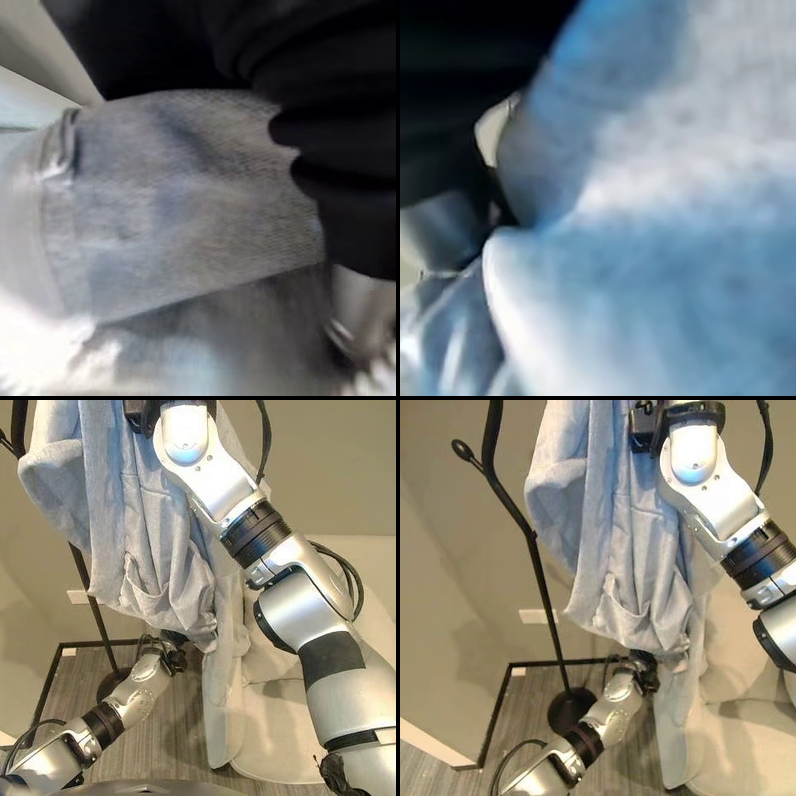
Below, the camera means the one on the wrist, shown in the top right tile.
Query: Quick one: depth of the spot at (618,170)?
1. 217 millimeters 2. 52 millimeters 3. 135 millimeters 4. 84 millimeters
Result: 4. 84 millimeters
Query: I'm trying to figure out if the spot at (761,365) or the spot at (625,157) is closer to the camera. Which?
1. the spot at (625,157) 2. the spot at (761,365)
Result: 2. the spot at (761,365)
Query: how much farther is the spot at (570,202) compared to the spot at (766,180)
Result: 22 millimeters
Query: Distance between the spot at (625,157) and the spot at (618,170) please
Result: 3 millimeters
